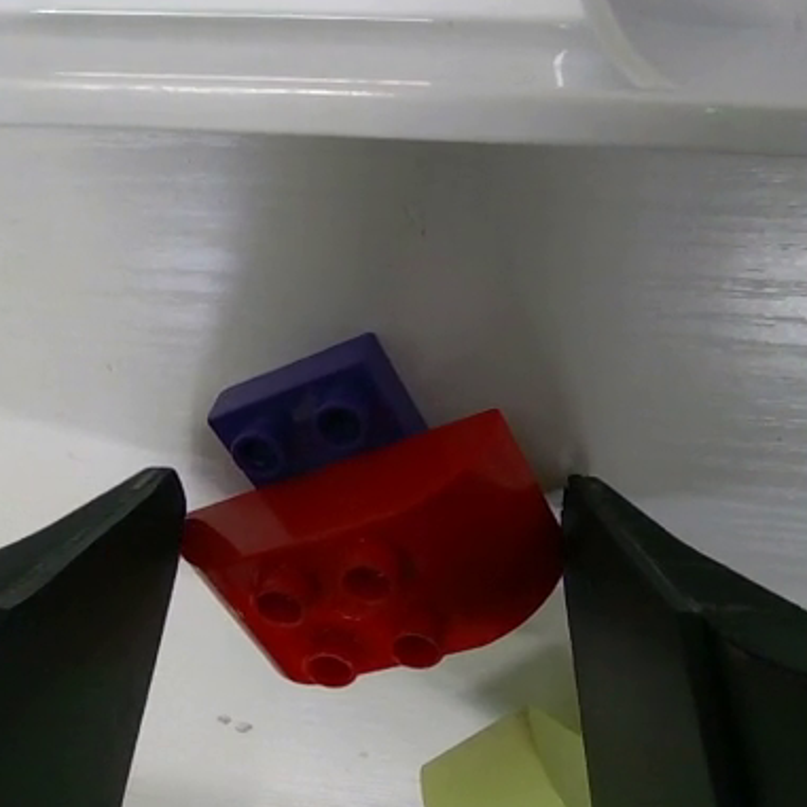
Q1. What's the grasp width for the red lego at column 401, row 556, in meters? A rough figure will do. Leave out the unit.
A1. 0.03

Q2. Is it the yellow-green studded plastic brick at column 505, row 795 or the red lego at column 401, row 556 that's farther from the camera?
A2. yellow-green studded plastic brick

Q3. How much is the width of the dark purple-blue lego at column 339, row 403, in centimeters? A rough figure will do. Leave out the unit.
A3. 2

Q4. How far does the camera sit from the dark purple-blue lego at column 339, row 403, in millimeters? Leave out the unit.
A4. 129

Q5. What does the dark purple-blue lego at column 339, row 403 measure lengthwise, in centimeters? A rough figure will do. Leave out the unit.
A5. 3

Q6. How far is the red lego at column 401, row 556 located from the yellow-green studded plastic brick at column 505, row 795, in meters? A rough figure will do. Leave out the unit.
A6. 0.06

